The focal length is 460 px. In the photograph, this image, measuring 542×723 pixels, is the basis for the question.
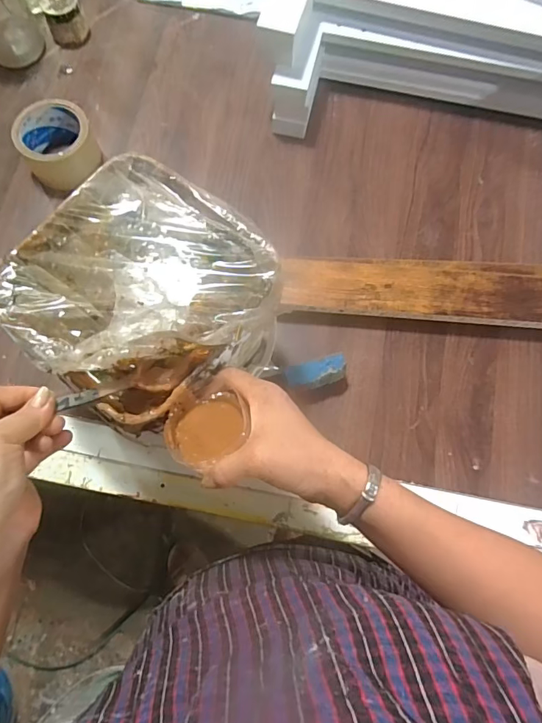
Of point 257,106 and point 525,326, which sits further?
point 257,106

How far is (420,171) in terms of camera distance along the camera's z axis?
25.66 inches

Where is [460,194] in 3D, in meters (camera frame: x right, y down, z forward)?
(0.259, -0.227, 0.642)

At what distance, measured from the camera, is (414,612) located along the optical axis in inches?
9.83

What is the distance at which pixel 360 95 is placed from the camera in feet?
2.225

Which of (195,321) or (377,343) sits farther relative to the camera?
(377,343)

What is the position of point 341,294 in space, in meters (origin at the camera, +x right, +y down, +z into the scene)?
(0.083, -0.078, 0.547)

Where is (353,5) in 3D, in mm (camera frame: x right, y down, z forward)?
(103, -450, 595)

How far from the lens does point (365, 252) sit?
60.6 cm

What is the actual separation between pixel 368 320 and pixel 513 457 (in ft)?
0.751

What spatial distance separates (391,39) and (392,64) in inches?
1.27

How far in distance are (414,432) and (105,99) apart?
24.73 inches

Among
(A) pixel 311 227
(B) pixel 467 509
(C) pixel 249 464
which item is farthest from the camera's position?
(A) pixel 311 227

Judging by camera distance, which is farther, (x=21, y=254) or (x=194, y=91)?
(x=194, y=91)

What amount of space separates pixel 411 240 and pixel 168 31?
492mm

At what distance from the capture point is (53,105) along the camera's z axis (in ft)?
1.961

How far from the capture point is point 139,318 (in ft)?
1.053

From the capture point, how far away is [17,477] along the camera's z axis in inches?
11.14

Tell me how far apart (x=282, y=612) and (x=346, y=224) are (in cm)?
47.9

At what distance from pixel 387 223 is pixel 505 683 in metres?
0.529

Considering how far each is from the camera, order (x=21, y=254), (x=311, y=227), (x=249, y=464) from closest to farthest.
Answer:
(x=249, y=464)
(x=21, y=254)
(x=311, y=227)

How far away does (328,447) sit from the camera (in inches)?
13.26

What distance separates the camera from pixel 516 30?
0.587 m
